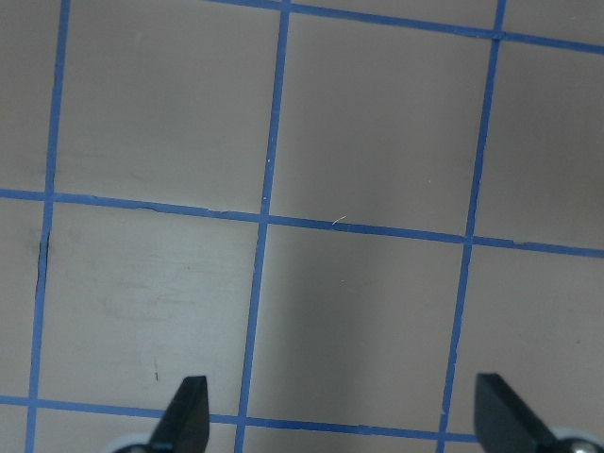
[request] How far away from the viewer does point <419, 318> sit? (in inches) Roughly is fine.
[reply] Around 20 inches.
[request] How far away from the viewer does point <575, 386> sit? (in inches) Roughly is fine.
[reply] Around 21 inches.
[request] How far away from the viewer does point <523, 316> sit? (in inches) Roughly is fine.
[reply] Around 21 inches.
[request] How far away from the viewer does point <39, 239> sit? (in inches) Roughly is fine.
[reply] Around 19 inches.
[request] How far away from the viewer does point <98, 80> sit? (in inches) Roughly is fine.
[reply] Around 19 inches.
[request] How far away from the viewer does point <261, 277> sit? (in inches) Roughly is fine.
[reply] Around 20 inches.
